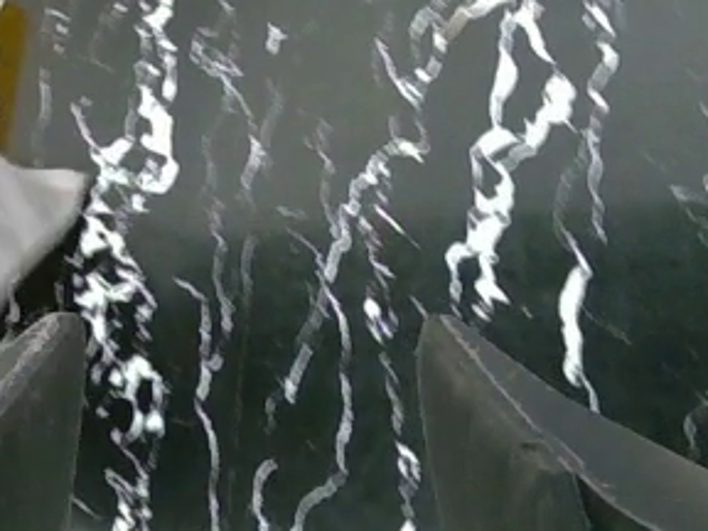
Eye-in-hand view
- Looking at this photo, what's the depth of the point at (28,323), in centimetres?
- Roughly 54.3 cm from the viewpoint.
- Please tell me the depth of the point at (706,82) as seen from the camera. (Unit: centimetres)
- It's 43.3 cm away.
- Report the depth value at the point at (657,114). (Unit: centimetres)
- Somewhere near 43.8 cm.
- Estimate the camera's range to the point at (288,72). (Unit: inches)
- Around 20.2 in.
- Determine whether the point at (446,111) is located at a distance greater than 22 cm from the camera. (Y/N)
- Y
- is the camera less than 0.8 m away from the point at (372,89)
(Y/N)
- Y
